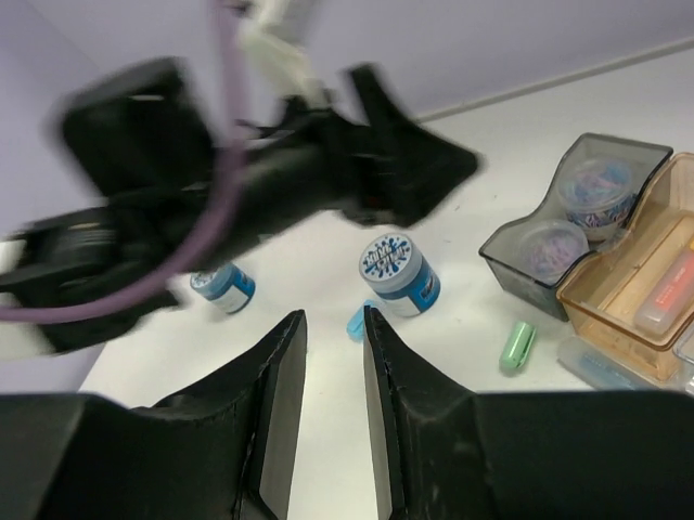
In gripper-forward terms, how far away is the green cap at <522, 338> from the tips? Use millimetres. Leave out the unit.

100

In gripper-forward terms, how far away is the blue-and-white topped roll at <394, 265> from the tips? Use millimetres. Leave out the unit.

184

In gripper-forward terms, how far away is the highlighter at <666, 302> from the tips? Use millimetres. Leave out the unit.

98

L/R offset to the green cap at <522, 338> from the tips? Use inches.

right 6.0

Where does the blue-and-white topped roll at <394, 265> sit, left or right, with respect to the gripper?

right

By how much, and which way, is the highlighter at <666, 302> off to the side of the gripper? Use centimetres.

right 24.2

